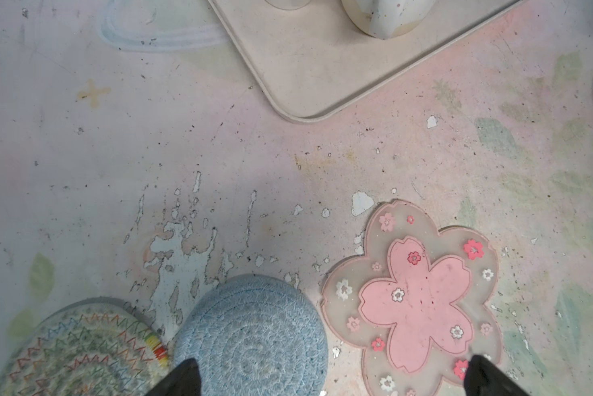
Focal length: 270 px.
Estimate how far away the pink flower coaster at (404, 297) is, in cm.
22.9
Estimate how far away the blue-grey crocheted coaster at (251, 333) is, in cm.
19.2
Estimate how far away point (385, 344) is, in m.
0.217
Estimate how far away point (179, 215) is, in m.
0.211
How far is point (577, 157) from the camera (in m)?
0.269
